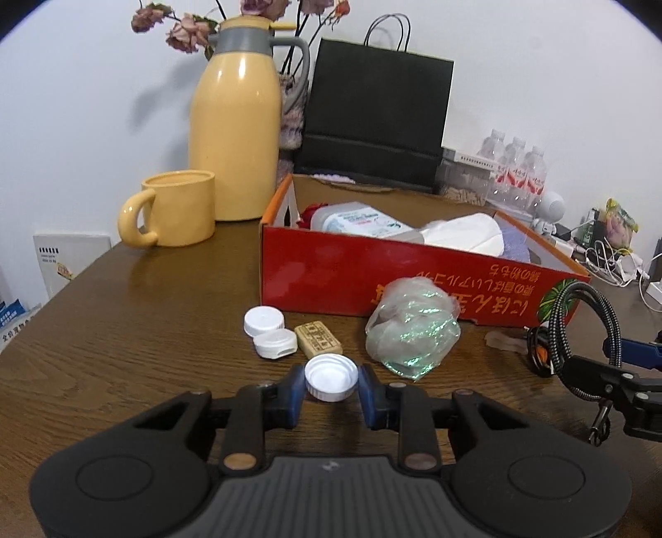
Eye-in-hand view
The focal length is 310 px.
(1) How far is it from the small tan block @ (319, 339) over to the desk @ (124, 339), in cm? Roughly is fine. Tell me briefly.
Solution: 14 cm
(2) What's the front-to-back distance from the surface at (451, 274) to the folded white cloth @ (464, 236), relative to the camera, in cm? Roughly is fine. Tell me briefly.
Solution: 8 cm more distance.
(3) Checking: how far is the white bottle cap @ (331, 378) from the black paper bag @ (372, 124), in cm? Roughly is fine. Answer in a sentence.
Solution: It comes to 49 cm.
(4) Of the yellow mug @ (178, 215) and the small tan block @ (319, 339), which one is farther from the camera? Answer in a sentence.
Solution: The yellow mug is the farther one.
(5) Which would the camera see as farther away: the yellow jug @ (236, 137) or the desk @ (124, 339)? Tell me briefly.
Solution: The yellow jug, I'd say.
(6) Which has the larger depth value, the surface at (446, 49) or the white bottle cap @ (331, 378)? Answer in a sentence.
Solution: The farther one is the surface at (446, 49).
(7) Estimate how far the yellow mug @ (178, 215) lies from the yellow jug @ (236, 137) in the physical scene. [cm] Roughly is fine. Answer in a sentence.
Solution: It comes to 14 cm.
